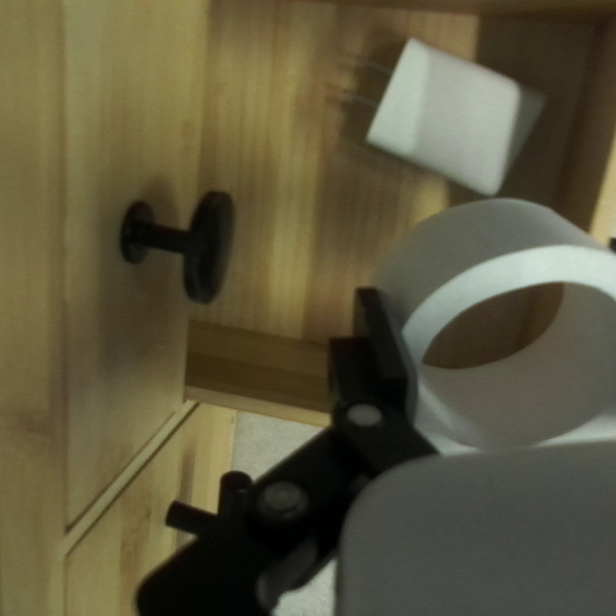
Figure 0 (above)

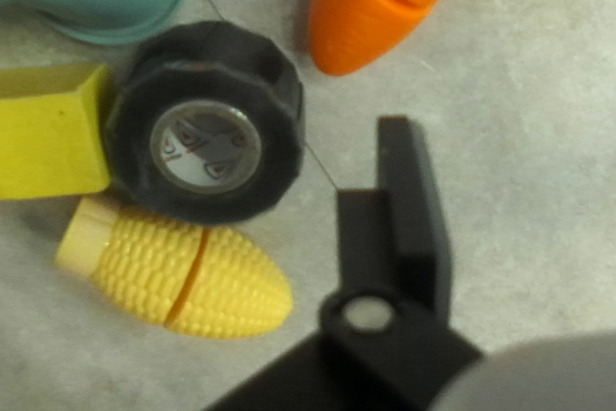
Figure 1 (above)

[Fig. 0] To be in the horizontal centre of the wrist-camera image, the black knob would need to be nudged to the right.
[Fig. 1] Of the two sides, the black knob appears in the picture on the left.
